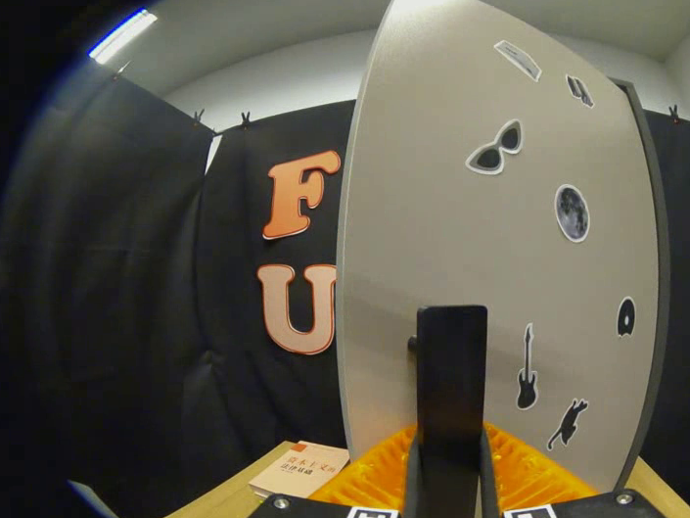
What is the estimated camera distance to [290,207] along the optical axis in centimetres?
95.8

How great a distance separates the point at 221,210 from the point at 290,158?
309 mm

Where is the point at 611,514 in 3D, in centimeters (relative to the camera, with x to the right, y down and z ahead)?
(5.5, 7.1, 3.0)

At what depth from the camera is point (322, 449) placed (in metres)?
0.642

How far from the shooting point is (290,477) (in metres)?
0.521

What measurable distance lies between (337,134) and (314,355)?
751mm

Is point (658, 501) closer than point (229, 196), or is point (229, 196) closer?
point (658, 501)

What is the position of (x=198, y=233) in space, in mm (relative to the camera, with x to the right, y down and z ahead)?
(-546, -116, 1081)

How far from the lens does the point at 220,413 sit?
0.915m

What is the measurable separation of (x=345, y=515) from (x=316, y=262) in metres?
0.826

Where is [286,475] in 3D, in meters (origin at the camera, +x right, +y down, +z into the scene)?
(-0.176, 0.499, 0.529)

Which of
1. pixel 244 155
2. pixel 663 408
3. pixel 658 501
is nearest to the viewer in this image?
pixel 658 501

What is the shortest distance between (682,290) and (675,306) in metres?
0.064

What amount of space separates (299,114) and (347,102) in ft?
0.637

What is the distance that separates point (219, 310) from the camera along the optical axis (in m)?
1.003

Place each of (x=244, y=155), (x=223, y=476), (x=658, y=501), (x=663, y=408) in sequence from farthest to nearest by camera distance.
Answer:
(x=244, y=155), (x=223, y=476), (x=663, y=408), (x=658, y=501)

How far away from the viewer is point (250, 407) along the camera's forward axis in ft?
3.012

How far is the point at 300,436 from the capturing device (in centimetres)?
85.3

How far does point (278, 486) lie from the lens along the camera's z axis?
1.591 feet

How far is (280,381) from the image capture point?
895mm

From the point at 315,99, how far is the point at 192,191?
0.602 m

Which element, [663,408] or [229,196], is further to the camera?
[229,196]

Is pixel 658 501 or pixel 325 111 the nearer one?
pixel 658 501
